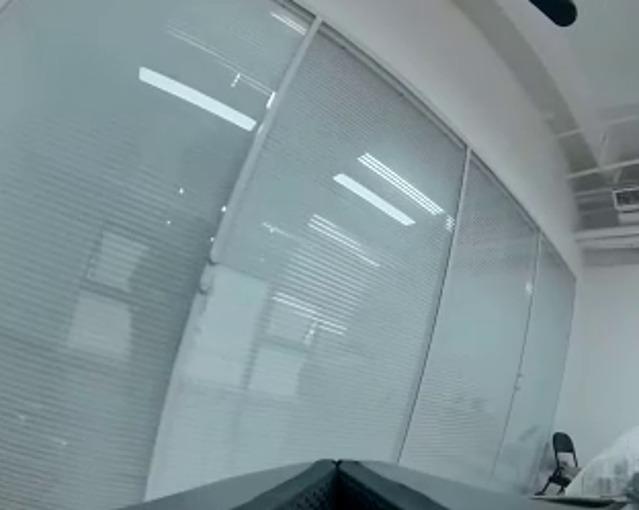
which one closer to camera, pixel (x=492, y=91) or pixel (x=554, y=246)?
pixel (x=492, y=91)

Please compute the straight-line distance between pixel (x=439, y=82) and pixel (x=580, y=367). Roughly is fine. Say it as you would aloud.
three hundred fourteen centimetres

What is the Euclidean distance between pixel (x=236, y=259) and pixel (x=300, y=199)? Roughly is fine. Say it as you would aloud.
thirty-four centimetres

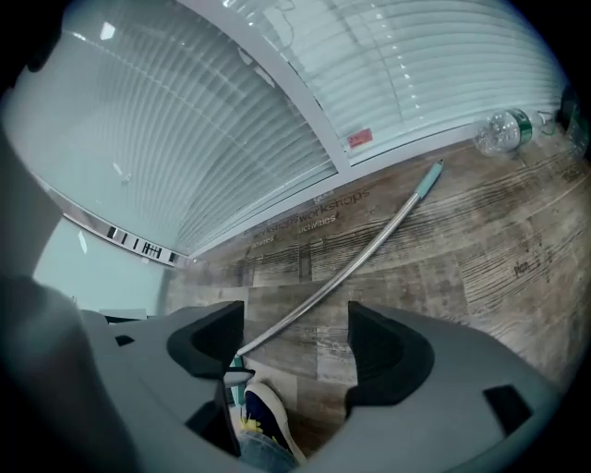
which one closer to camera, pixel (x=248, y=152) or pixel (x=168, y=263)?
pixel (x=248, y=152)

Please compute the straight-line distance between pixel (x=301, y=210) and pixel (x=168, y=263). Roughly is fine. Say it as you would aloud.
two hundred one centimetres

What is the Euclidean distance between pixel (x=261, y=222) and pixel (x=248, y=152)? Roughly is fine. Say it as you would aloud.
twenty-six centimetres

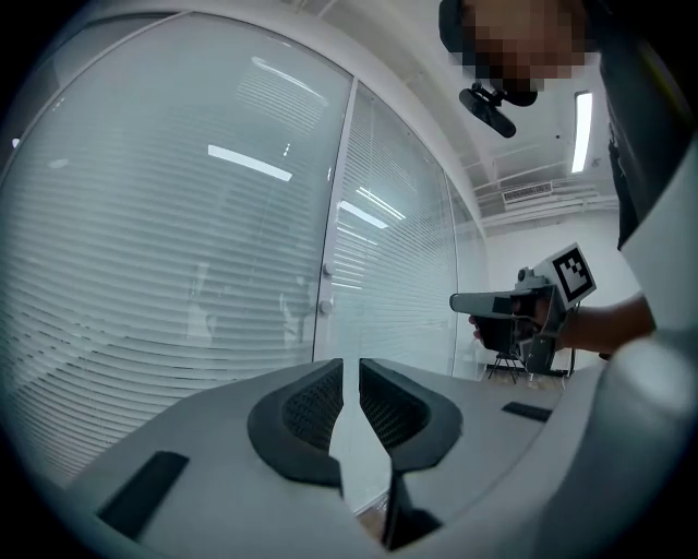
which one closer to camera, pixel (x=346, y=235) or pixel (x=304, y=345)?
pixel (x=304, y=345)

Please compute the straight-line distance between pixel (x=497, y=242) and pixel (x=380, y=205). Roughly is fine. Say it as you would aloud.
three hundred seventy-two centimetres

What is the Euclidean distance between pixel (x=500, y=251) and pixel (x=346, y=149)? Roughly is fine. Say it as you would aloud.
three hundred eighty-one centimetres

